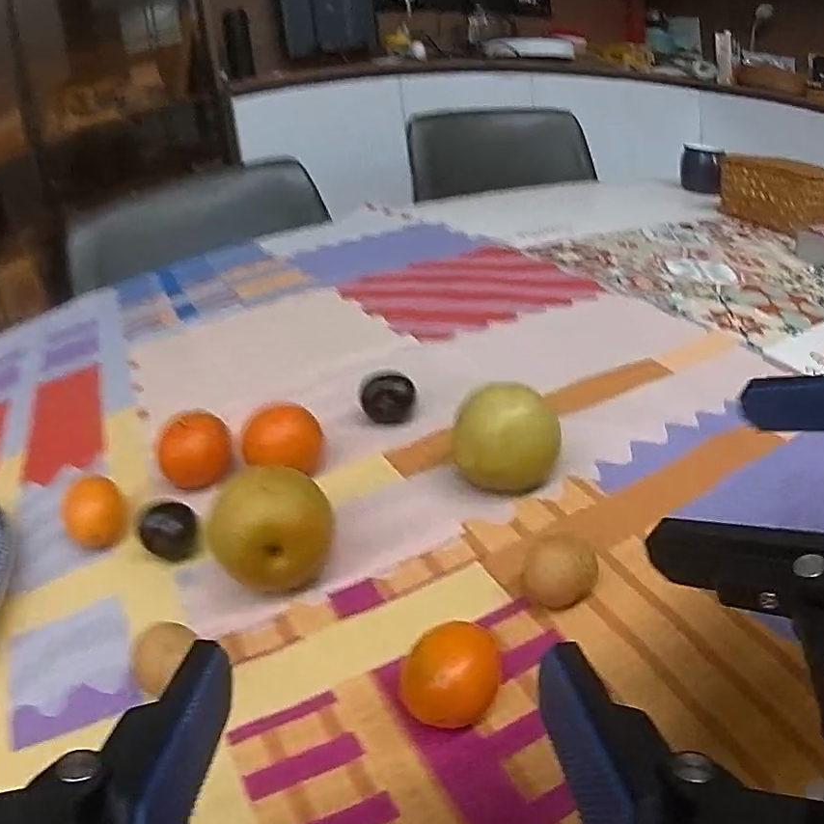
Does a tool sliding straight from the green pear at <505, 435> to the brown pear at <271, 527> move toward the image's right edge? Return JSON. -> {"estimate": "no"}
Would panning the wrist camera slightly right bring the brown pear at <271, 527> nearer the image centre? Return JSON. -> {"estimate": "no"}
